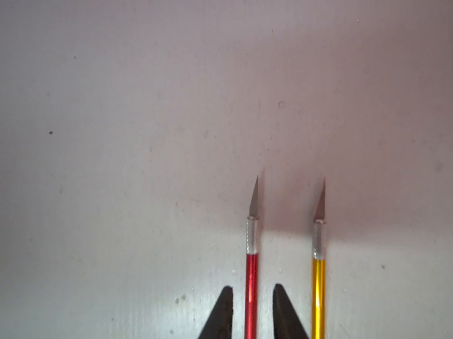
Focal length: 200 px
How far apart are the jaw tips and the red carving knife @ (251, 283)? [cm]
3.7 cm

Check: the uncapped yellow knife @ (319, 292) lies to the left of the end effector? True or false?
false

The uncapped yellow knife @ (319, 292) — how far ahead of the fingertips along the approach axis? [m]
0.021 m

